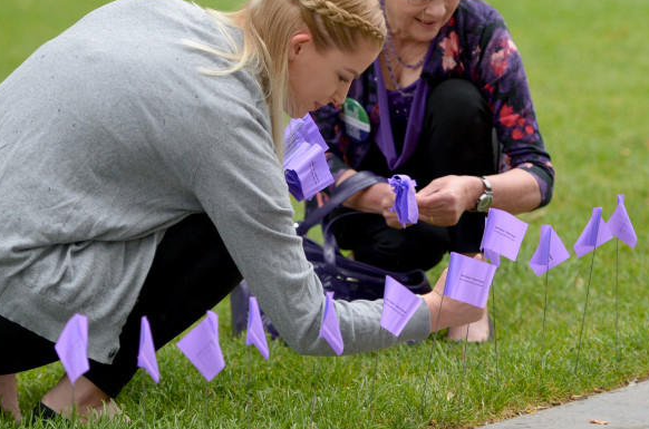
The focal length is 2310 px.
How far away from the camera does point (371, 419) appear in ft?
18.5

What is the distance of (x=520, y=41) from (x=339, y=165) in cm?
1193

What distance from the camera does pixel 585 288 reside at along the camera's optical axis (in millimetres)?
8369

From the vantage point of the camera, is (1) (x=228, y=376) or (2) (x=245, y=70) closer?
(2) (x=245, y=70)

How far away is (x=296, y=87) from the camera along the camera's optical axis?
5.44 metres

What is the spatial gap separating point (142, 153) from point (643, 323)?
7.71ft

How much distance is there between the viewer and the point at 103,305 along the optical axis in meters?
5.36

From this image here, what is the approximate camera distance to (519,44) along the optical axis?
18963 mm

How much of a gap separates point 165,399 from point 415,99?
1.48 m

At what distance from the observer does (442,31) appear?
7.20m

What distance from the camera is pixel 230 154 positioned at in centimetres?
505

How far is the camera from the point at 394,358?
680cm

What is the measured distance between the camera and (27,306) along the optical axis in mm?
5315

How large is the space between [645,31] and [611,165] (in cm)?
763

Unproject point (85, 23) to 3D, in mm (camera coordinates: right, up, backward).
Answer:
(-570, 454, -5488)

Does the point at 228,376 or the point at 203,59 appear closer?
the point at 203,59

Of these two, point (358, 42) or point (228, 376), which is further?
point (228, 376)

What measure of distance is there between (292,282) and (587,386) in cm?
132

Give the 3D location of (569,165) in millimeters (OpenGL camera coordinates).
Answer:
(1273, 255, -12006)

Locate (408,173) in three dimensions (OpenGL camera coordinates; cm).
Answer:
(27, 13, -753)

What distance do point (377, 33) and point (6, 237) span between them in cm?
97
